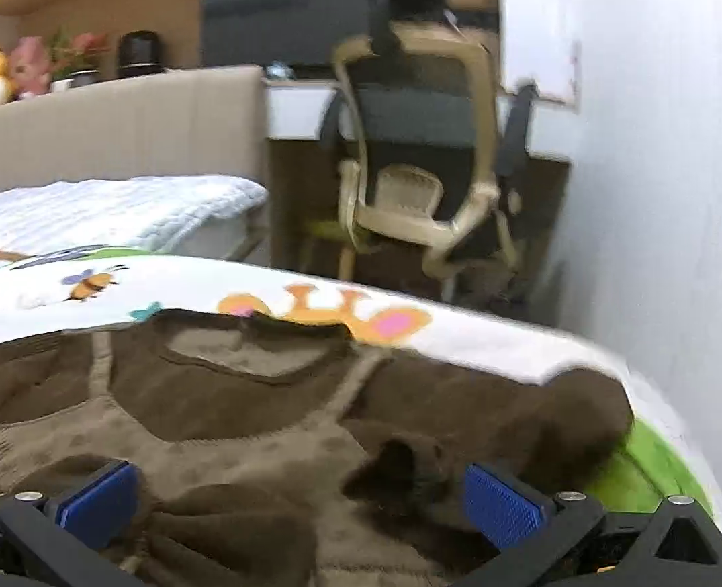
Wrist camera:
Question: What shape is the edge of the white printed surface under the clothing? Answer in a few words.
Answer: Curved and rounded

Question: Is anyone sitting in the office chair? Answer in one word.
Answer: No

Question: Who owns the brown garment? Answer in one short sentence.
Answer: I can't tell from the photo who owns it.

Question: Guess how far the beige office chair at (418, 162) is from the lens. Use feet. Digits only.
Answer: 4.3

